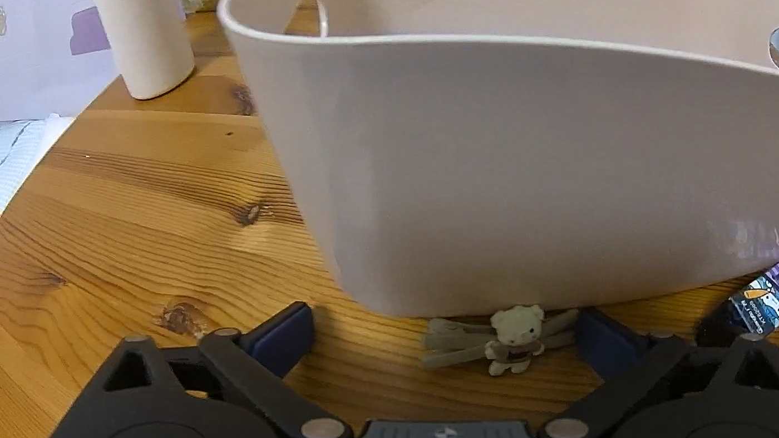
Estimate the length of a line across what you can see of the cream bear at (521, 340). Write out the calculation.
Physical size ≈ 1.7 cm
Edges: (490, 341), (539, 340)
Size in the image = √((539 - 490)² + (341 - 340)²) = 49 px
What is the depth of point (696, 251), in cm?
12.0
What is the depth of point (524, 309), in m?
0.135
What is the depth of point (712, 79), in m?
0.064
